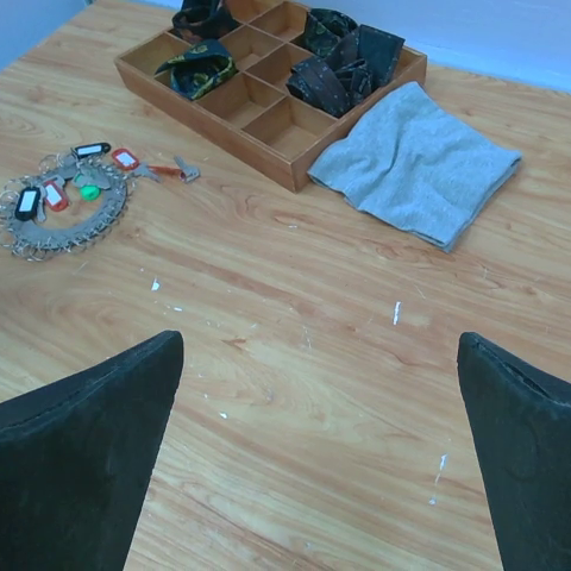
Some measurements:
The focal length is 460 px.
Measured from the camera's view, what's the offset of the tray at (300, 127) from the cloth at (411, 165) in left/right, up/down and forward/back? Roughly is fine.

13 cm left, then 7 cm up, then 8 cm forward

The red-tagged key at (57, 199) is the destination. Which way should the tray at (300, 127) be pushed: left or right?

Left

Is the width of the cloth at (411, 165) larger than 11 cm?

Yes

